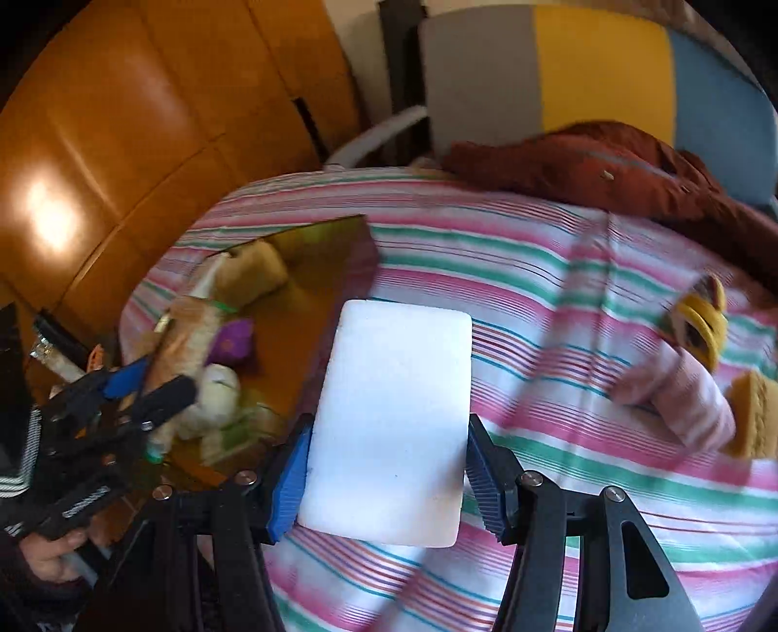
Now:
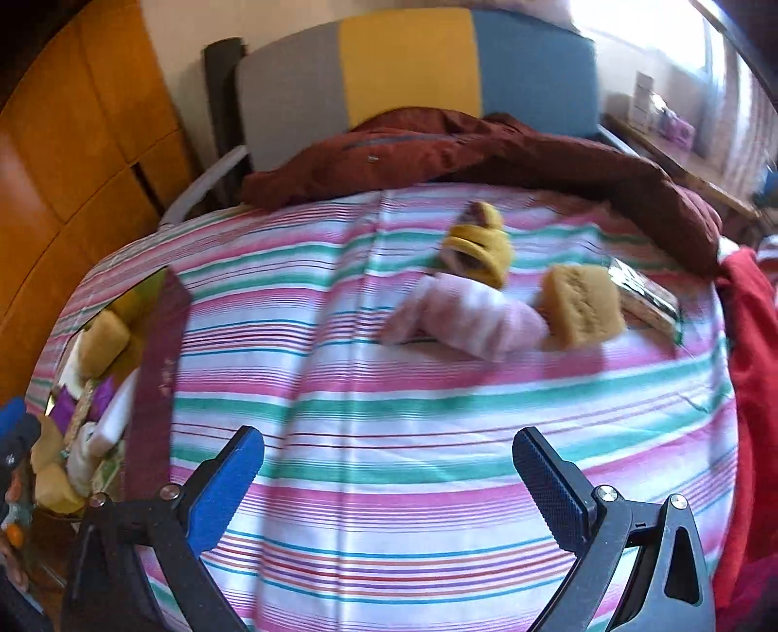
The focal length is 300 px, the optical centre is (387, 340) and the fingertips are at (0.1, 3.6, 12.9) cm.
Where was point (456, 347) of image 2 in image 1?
[673, 431]
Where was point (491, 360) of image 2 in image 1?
[693, 452]
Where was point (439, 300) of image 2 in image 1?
[680, 381]
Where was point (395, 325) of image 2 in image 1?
[631, 387]
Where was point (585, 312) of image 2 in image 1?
[760, 430]
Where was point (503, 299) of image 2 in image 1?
[720, 397]
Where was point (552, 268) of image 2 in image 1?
[748, 371]
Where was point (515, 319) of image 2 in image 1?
[722, 421]
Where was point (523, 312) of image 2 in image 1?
[726, 415]
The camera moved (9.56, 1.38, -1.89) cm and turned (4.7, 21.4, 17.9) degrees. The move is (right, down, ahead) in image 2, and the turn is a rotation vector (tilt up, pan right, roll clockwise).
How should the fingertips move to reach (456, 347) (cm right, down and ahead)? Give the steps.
In image 1: (673, 431)
Lens distortion: too large to triangulate
Estimated depth: about 20.1 cm
Right of the camera = (x - centre x) * depth / focal length = (456 - 387) * 20.1 / 300 = 4.6 cm
Down from the camera = (y - centre y) * depth / focal length = (347 - 340) * 20.1 / 300 = 0.5 cm
Offset = (right, down, depth) - fingertips = (4.6, 0.5, 20.1) - (0.1, 3.6, 12.9) = (4.5, -3.1, 7.2) cm
Between the fingers? no
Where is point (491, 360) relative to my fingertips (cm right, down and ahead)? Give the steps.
In image 1: (693, 452)
Lens distortion: too large to triangulate
Estimated depth: about 19.0 cm
Right of the camera: about 6.9 cm
Down from the camera: about 1.3 cm
Offset = (right, down, depth) - fingertips = (6.9, 1.3, 19.0) - (0.1, 3.6, 12.9) = (6.8, -2.3, 6.1) cm
Between the fingers? no
